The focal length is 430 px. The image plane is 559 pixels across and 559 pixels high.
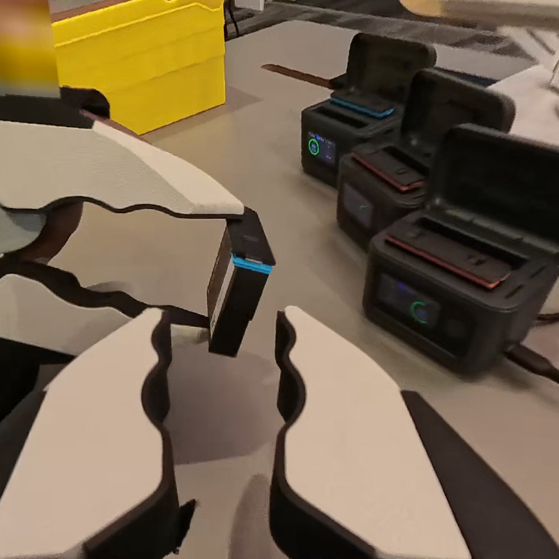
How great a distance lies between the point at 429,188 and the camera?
9.97 inches

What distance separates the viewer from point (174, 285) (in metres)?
0.293

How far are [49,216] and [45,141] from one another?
0.177ft

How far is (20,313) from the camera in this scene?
148 millimetres

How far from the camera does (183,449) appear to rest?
0.196 metres

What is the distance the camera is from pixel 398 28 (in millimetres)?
3210

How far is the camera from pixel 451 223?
243 millimetres

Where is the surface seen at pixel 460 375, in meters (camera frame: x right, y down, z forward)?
(0.089, 0.051, 0.226)

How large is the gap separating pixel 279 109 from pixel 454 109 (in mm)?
270

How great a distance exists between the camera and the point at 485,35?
9.567ft

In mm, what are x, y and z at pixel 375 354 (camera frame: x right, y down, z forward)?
(50, 43, 238)

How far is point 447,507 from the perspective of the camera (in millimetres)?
68

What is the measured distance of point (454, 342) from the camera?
21.5cm

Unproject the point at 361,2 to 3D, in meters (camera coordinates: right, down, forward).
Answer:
(0.589, -2.127, 3.903)
